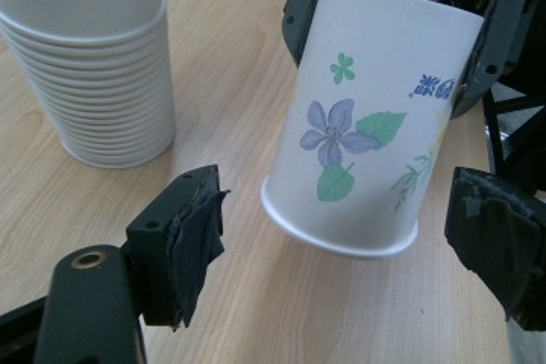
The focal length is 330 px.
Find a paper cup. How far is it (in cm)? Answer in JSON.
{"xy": [387, 49], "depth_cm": 9.3}
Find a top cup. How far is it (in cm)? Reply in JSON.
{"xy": [94, 23], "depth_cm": 13.6}
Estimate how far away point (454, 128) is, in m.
0.327
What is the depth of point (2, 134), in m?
0.206
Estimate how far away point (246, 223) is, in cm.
21.6
